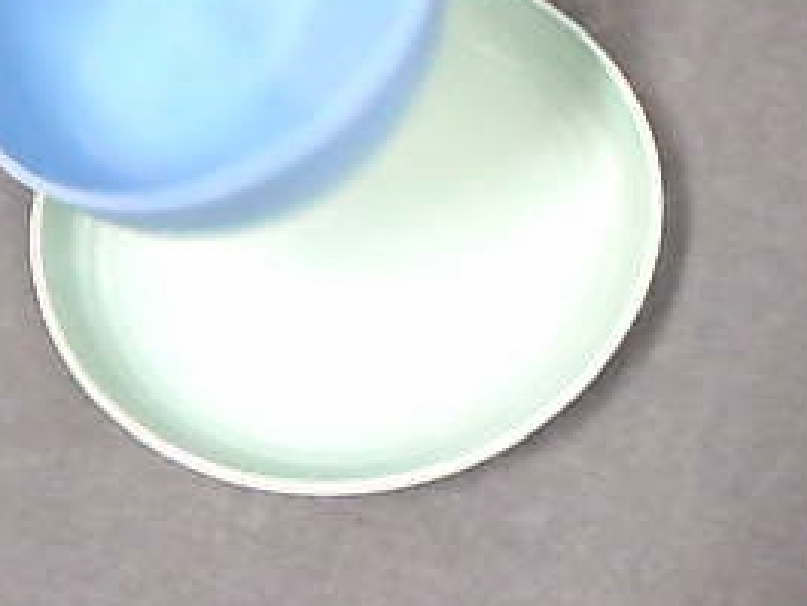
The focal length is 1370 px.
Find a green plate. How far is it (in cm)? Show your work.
Location: (370, 342)
Edge pixels: (111, 413), (643, 116)
Size in pixels = √((643 − 111)² + (413 − 116)²) = 609 px
Actual size ≈ 18.9 cm
Distance = focal length × actual size / size in pixels = 1370 × 18.9 / 609 = 42.5 cm
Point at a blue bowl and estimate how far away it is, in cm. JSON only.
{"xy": [187, 53], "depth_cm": 41.6}
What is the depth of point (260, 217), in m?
0.37
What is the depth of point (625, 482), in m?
0.41
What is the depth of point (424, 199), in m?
0.46
